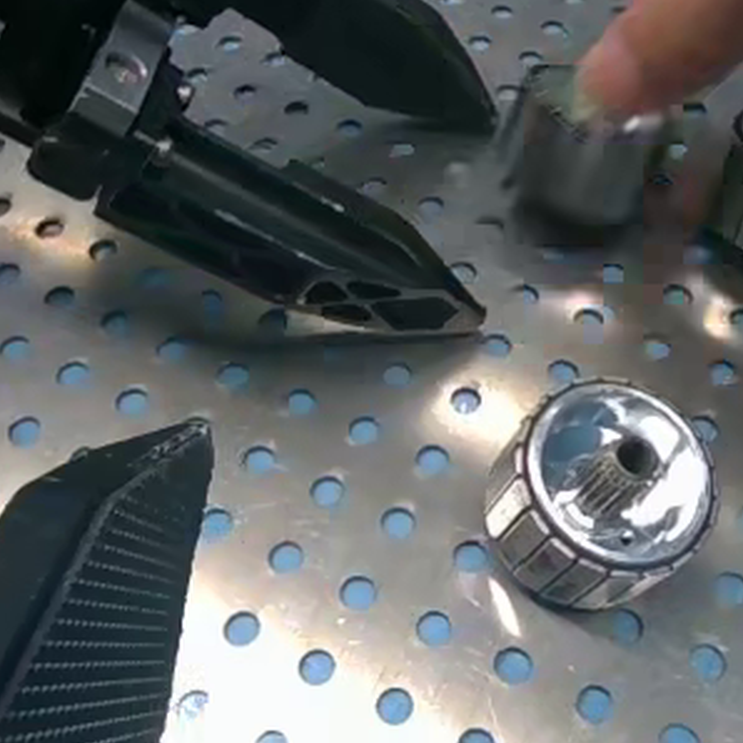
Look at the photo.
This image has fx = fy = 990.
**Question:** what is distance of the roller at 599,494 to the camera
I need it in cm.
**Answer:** 16.1

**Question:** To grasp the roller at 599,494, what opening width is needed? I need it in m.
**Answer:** 0.040

